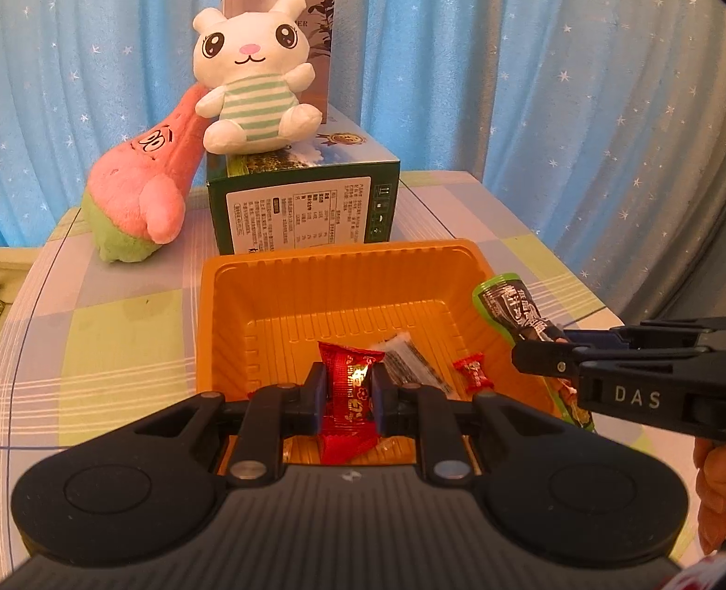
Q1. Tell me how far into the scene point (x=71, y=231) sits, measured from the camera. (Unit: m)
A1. 0.405 m

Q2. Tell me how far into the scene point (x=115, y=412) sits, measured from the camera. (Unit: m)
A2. 0.244 m

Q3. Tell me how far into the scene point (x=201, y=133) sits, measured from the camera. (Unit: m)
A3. 0.371 m

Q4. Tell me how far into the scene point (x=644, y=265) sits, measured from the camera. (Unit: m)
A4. 0.838 m

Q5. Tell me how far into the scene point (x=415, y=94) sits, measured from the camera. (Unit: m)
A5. 0.622 m

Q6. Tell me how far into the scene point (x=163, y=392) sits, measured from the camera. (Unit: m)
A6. 0.269 m

